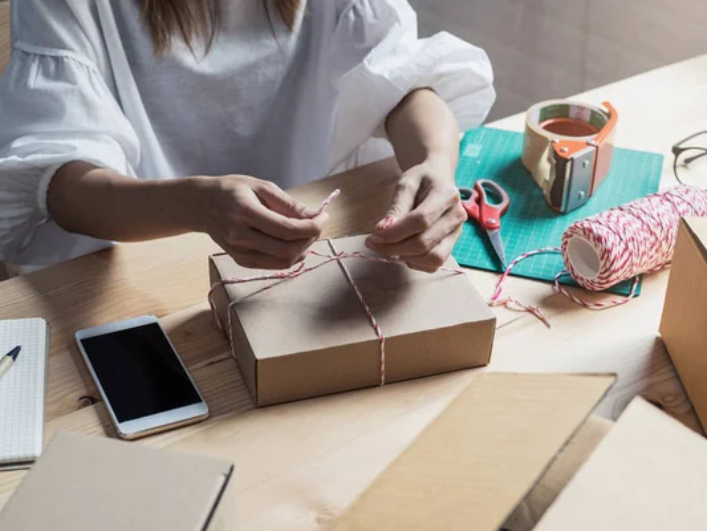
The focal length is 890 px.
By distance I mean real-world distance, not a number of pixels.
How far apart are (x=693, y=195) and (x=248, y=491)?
1.73ft

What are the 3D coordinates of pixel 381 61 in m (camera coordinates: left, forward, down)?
(-0.03, 1.06, -0.24)

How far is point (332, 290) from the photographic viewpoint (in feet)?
2.44

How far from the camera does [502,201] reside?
3.16 ft

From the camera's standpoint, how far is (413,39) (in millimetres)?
1094

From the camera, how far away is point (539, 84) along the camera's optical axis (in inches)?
72.3

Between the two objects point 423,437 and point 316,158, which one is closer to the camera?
point 423,437

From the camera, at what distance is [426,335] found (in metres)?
0.71

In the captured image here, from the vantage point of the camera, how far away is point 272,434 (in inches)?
27.0

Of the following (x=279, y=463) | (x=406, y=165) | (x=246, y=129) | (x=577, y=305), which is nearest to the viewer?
(x=279, y=463)

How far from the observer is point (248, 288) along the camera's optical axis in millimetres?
736

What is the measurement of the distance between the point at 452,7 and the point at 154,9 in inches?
42.8

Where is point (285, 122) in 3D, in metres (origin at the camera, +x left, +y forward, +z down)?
(0.09, 1.20, -0.19)

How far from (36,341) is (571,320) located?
47 cm

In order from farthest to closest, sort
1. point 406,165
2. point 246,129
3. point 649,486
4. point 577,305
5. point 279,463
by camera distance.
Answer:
point 246,129 > point 406,165 > point 577,305 > point 279,463 > point 649,486

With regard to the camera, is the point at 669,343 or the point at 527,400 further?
the point at 669,343

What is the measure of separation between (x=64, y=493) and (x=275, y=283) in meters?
0.28

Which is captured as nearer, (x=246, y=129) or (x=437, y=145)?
(x=437, y=145)

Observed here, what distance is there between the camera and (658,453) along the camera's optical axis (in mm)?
531

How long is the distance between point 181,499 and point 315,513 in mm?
150

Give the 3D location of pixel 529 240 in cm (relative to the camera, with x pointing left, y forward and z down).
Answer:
(-18, 91, -3)

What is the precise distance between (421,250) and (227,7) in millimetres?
466

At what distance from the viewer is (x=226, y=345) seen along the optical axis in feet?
2.54
